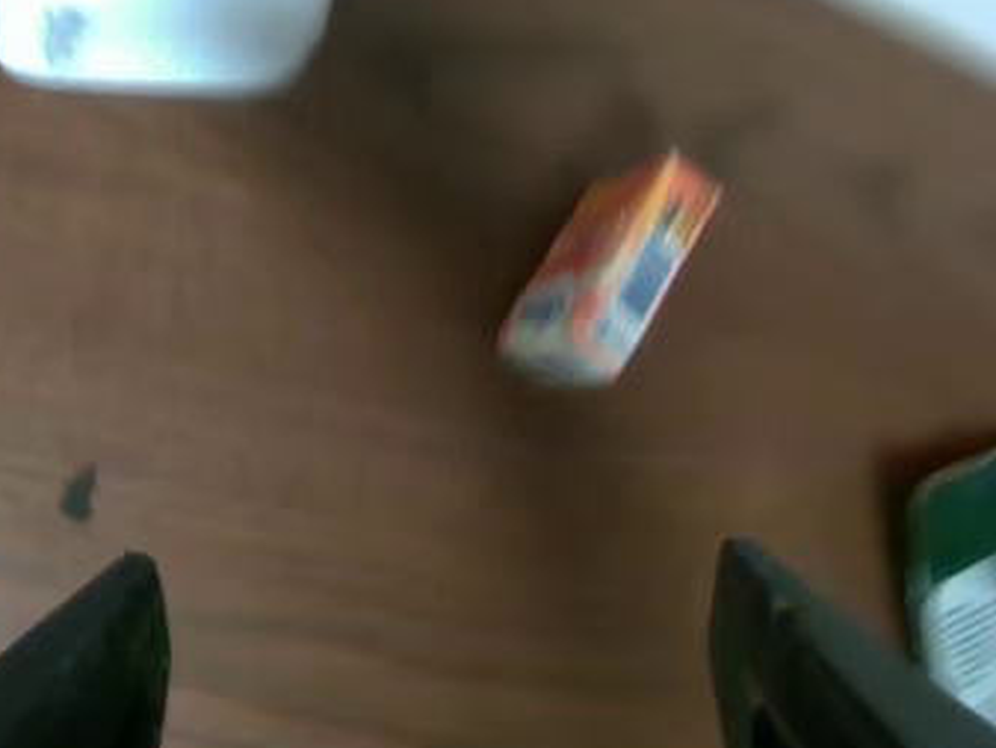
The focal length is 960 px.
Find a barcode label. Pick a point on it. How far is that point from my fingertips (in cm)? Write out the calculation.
Where the fingertips would meet: at (421, 632), depth ≈ 9.5 cm
Barcode label: at (657, 255), depth ≈ 31.1 cm
Ahead = object depth − fingertip depth = 31.1 − 9.5 = 21.6 cm
Right of the fingertips ≈ 7.6 cm
Down from the fingertips ≈ -4.3 cm
Total distance = √(ahead² + right² + down²) = √(21.6² + 7.6² + (-4.3)²) = 23.3 cm
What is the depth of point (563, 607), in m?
0.35
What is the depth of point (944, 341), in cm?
43.9
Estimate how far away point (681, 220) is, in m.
0.32
